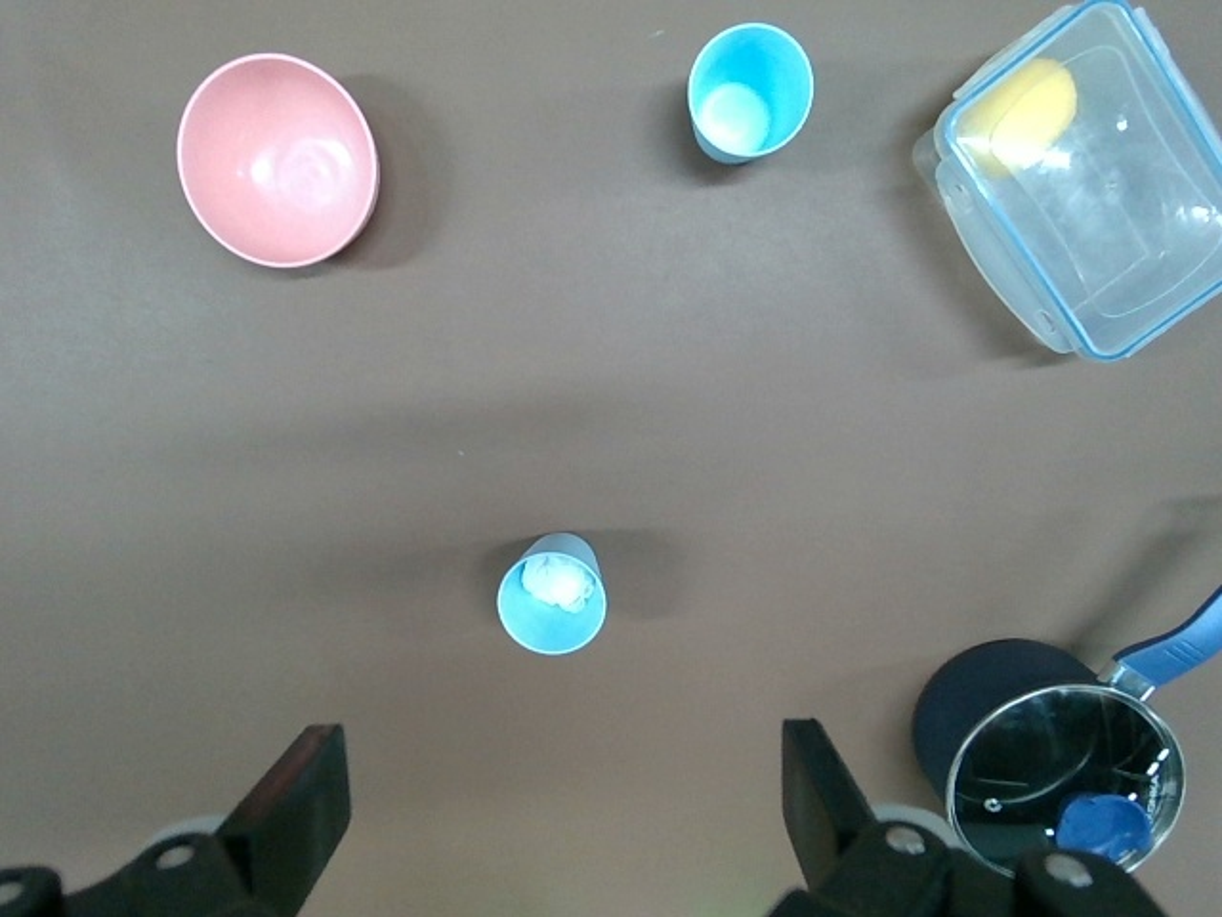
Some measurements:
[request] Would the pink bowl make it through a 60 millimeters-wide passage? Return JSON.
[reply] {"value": false}
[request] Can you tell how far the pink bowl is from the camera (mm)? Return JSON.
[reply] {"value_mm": 522}
